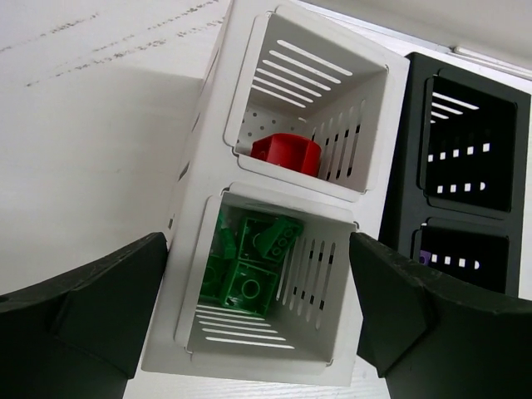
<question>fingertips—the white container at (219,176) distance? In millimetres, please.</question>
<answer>33 mm.</answer>
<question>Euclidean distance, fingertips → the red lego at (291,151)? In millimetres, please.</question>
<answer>88 mm.</answer>
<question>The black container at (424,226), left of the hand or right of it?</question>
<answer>Right.</answer>
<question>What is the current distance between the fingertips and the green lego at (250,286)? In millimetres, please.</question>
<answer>92 mm.</answer>
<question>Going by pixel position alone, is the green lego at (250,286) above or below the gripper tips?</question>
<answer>Below.</answer>
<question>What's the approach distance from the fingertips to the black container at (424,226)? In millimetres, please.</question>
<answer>28 mm.</answer>
